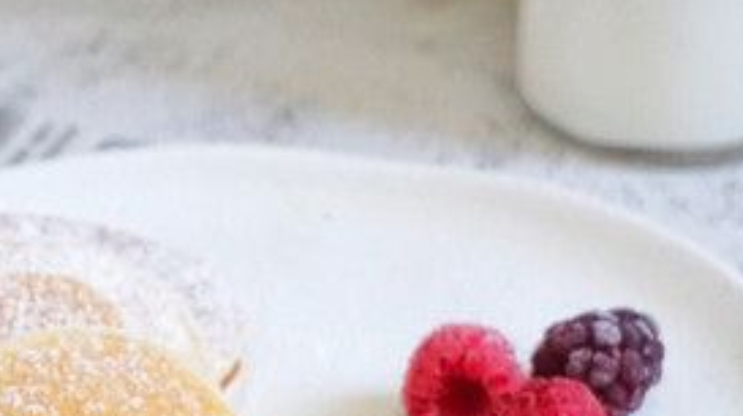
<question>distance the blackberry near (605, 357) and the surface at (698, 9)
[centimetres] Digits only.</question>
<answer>14.5</answer>
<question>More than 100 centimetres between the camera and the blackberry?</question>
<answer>no</answer>
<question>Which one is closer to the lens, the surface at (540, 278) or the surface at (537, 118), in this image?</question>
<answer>surface at (540, 278)</answer>
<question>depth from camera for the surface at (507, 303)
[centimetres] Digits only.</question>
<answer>67.3</answer>
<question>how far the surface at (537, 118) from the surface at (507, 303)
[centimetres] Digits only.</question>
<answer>12.5</answer>
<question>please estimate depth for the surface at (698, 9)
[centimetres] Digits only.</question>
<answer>73.6</answer>
